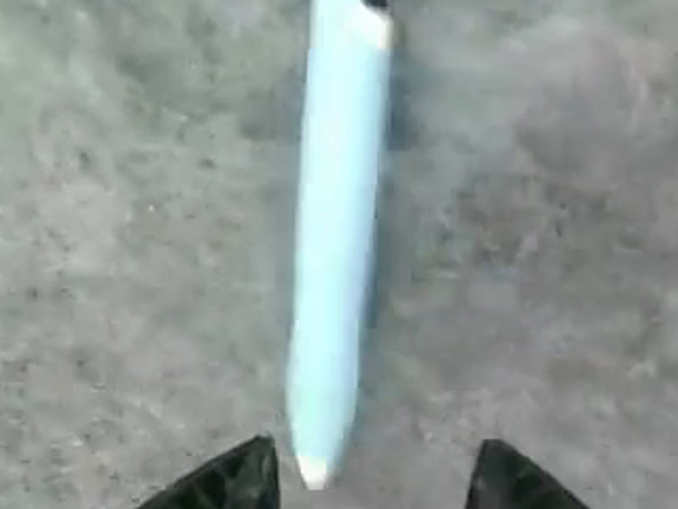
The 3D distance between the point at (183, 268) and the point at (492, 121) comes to 5.1 cm.
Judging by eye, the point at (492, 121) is 13.9 cm from the camera.
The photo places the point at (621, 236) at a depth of 14.4 cm.
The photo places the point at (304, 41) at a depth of 13.6 cm.
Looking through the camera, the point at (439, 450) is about 15.6 cm away.
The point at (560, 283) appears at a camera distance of 14.6 cm.
